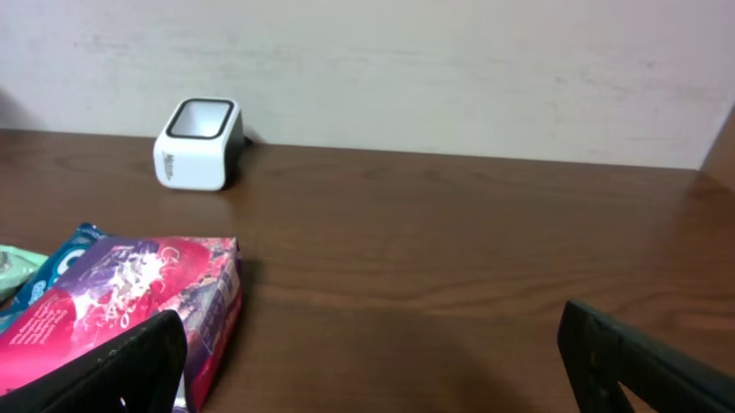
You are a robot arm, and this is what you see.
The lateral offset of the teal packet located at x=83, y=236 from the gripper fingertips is 25.5 cm left.
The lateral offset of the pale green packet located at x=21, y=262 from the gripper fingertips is 29.5 cm left.
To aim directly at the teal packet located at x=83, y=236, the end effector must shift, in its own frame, down.
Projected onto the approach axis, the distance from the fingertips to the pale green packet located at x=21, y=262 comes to 19.3 cm.
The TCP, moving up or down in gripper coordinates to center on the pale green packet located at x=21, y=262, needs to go 10.4 cm down.
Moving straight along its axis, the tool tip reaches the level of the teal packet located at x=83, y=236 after 21.7 cm.
